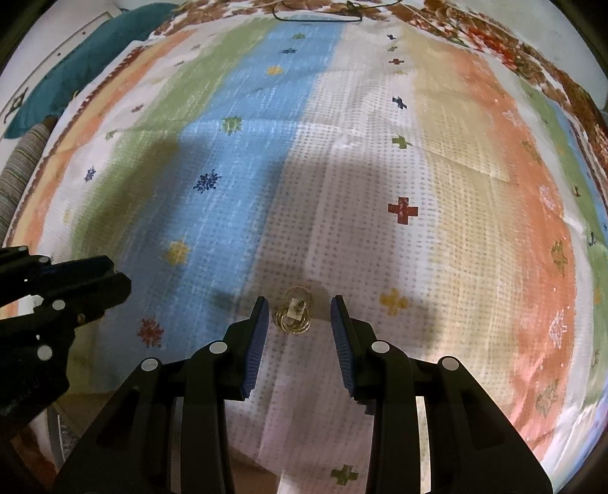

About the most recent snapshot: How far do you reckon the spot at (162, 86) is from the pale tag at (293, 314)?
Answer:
35.0 cm
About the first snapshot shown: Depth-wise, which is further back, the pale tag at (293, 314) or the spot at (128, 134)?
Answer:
the spot at (128, 134)
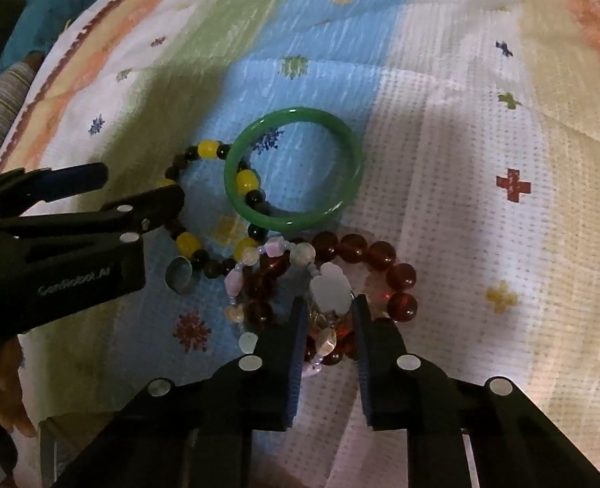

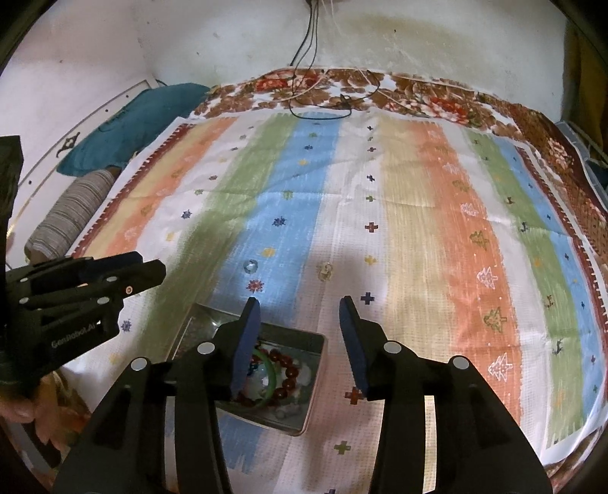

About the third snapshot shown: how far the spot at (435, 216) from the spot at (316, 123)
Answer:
40.9 cm
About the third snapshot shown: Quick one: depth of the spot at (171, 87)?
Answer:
74.3 cm
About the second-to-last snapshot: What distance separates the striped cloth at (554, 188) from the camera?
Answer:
11.7 cm
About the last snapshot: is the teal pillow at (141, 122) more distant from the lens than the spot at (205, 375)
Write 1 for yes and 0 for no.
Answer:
1
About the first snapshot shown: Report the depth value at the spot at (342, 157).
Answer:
15.6 cm
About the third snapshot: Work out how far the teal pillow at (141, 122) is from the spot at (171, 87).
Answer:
30.2 cm
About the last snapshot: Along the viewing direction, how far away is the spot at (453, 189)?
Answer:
37.3 cm
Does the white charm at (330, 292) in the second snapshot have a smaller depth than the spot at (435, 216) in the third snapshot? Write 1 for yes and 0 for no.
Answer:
1
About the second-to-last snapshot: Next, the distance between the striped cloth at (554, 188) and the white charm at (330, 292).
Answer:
13.3 cm
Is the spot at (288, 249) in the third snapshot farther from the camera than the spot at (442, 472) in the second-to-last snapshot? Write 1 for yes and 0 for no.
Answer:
1
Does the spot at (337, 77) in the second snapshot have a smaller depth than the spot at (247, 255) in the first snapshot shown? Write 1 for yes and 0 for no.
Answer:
0
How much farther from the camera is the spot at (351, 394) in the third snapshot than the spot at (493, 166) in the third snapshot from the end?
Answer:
5.2 cm
